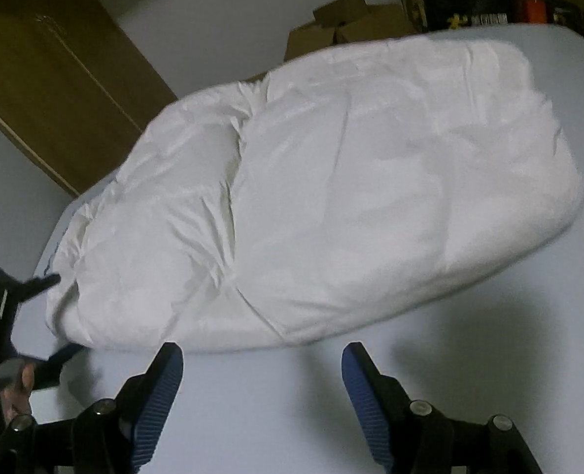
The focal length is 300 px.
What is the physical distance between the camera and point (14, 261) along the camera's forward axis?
537 millimetres

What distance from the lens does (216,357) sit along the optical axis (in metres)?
0.18

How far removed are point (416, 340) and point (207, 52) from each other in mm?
1826

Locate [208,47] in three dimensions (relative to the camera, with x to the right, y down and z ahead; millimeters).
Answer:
(-440, -1110, 1447)

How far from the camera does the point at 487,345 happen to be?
0.12 m

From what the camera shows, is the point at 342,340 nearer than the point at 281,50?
Yes

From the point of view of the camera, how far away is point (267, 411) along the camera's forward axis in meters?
0.15

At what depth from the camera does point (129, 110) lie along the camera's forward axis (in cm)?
121.9

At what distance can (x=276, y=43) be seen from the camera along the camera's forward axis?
1.46 meters

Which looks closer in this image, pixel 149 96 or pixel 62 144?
pixel 62 144

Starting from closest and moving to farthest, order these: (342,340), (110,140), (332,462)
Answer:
(332,462) < (342,340) < (110,140)

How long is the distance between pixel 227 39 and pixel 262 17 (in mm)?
236

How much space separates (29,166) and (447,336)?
1040mm

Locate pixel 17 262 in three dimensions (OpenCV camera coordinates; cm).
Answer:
(-70.7, 4.1, 54.7)

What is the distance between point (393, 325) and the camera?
153 mm

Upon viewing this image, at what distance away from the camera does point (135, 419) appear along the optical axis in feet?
0.20

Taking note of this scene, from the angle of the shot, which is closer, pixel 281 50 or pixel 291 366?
pixel 291 366

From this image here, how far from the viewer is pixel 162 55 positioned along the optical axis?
1448 millimetres

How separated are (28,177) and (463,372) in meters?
1.03

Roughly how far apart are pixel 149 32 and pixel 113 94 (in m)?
0.57

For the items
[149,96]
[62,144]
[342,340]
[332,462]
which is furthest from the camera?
[149,96]

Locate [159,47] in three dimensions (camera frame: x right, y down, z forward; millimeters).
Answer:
(-727, -1144, 1407)

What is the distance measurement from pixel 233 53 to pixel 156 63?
0.47 meters
